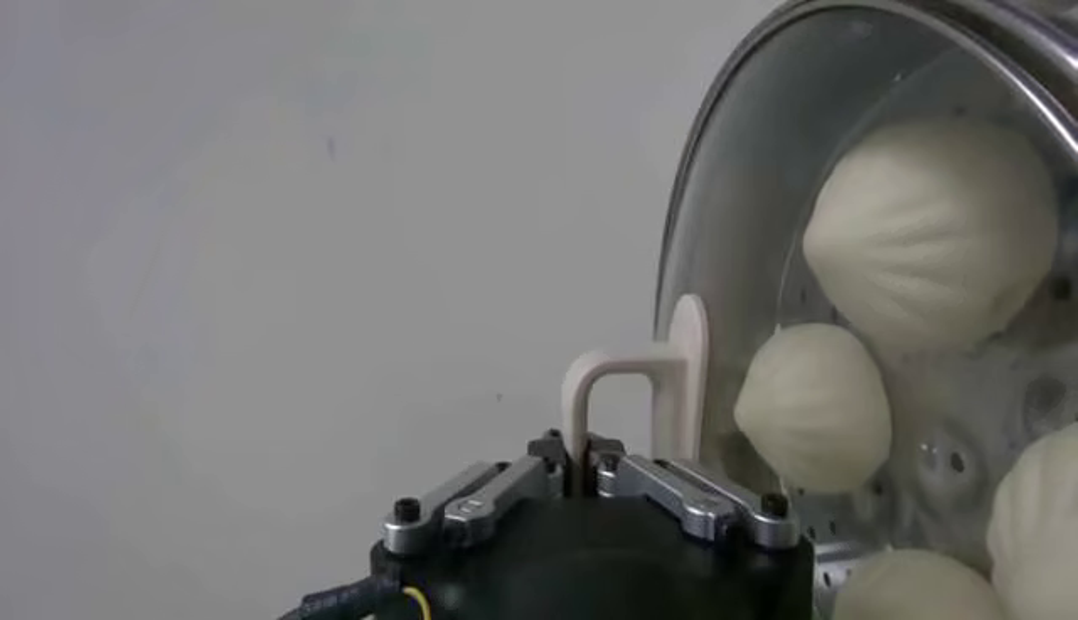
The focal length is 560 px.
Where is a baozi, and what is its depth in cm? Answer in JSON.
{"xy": [811, 410], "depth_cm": 23.5}
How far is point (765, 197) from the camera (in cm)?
25.5
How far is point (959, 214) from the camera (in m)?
0.16
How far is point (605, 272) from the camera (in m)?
0.49
